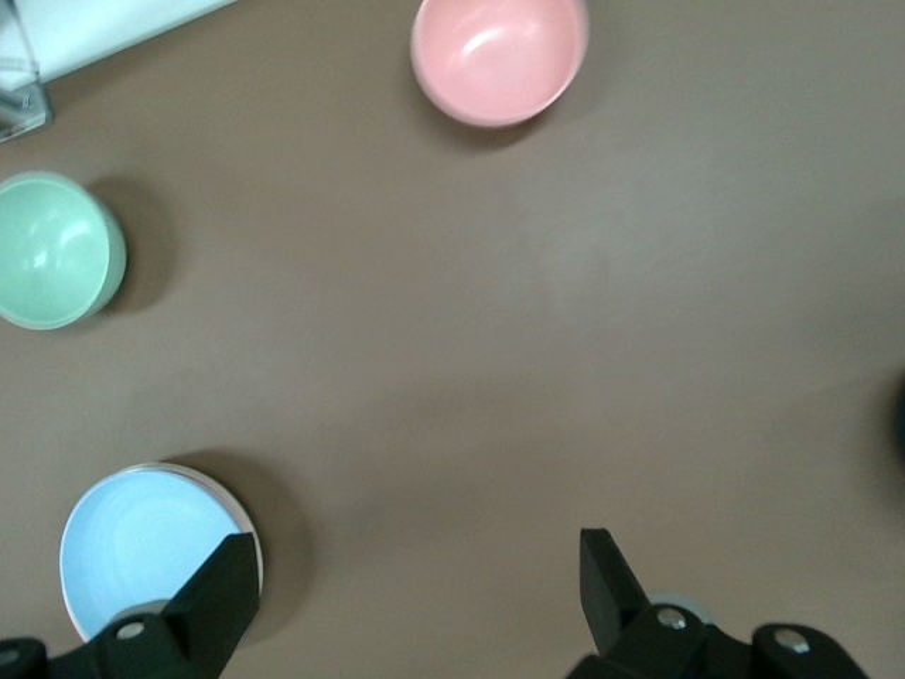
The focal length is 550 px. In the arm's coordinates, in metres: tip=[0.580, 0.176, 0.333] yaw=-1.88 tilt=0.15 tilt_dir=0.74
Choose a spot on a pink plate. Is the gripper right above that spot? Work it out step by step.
Pink plate: at (495, 60)
Where the gripper would land: (489, 391)
Error right in the image ≈ 0.010 m
Error up in the image ≈ 0.292 m
Image right, in the arm's axes = (cos(yaw), sin(yaw)) = (cos(-1.88), sin(-1.88)) = (-0.304, -0.953)
Image up, in the arm's axes = (-sin(yaw), cos(yaw)) = (0.953, -0.304)
Move = error right · image right + error up · image up = 0.010 · (-0.304, -0.953) + 0.292 · (0.953, -0.304) = (0.275, -0.098) m
Goal = tip + move = (0.580, 0.176) + (0.275, -0.098) = (0.855, 0.078) m
Distance to move = √(0.275² + (-0.098)²) = 0.292 m
Lined up (within 0.02 m)? 0.292 ≥ 0.02, so no
